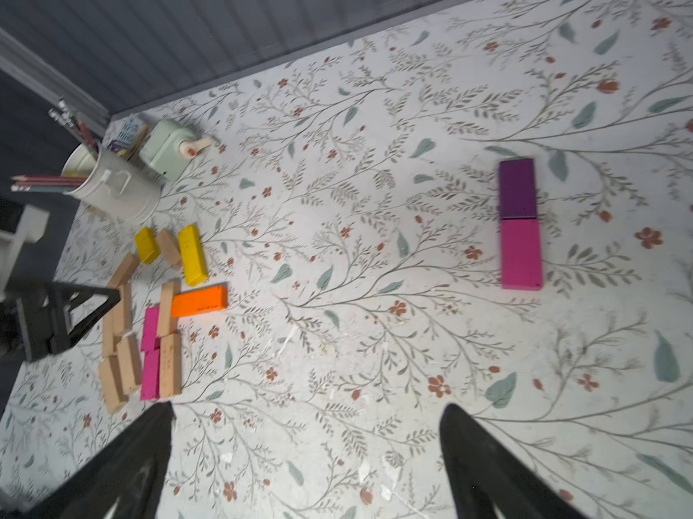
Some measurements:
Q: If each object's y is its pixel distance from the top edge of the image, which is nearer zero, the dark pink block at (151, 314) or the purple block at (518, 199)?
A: The purple block.
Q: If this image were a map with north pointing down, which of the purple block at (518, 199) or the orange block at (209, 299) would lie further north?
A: The orange block.
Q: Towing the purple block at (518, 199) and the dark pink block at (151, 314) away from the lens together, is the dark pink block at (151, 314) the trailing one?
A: No.
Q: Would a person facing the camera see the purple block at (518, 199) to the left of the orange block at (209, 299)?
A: Yes.
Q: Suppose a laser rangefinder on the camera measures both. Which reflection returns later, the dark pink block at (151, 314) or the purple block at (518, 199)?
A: The dark pink block.
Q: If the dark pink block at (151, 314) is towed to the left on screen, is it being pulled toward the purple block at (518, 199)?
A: No.
